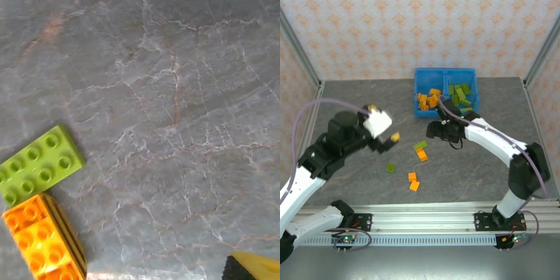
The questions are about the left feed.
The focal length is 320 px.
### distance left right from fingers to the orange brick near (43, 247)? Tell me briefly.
Best guess: 1.4in left.

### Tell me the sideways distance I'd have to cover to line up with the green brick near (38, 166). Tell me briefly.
Estimate: 1.6in left.

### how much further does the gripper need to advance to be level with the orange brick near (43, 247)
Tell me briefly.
Looks like 3.5in.

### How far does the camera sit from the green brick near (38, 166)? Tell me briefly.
8.4in, roughly.

